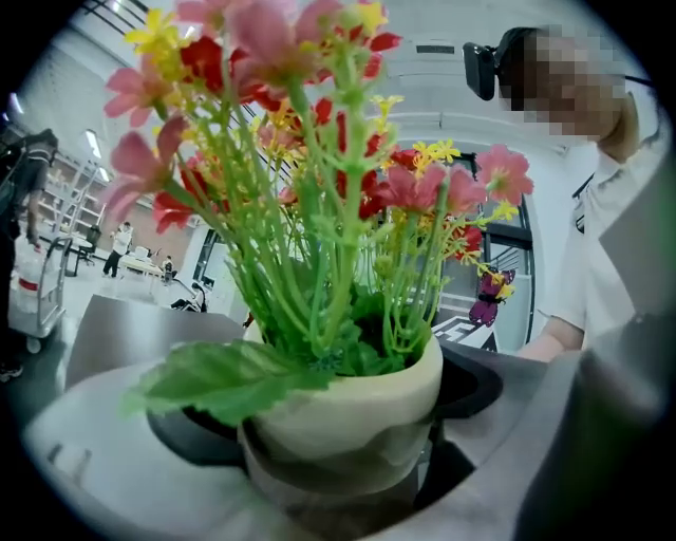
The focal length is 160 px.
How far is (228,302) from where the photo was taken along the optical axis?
2.734 m

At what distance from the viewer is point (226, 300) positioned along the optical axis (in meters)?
2.768
